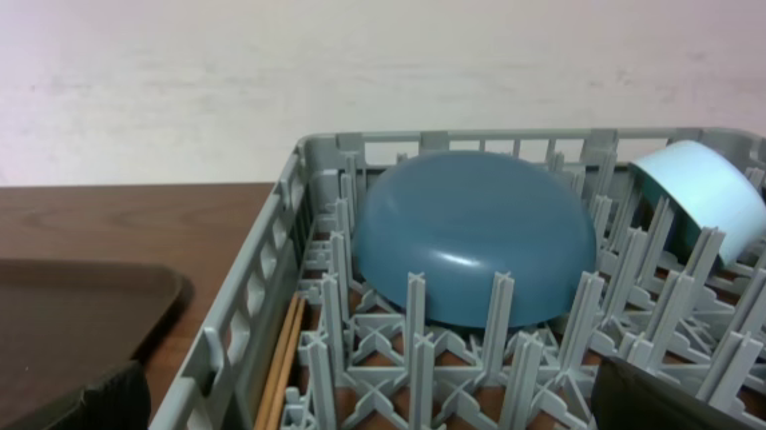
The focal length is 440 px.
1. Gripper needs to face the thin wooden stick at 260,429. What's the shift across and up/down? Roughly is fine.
Adjust 7 cm to the left and 13 cm down.
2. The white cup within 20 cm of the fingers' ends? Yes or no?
no
